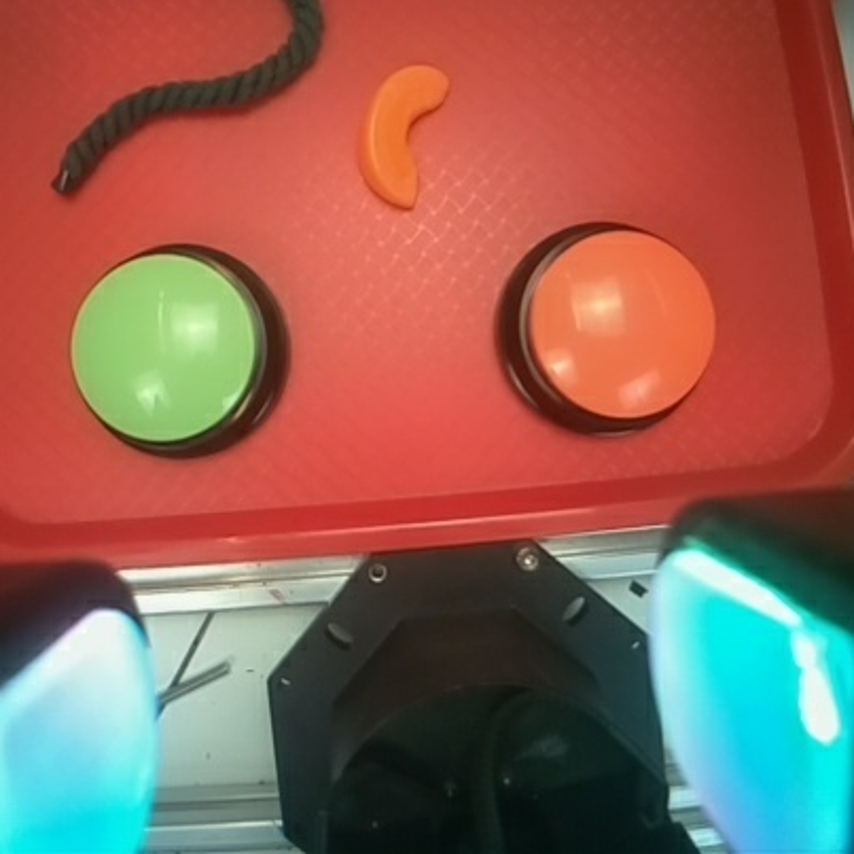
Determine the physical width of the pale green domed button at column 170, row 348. 3.0 inches.
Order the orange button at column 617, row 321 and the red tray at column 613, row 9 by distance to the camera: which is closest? The orange button.
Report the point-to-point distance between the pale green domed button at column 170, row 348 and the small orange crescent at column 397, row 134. 4.8 inches.
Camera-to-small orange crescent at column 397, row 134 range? 11.0 inches.
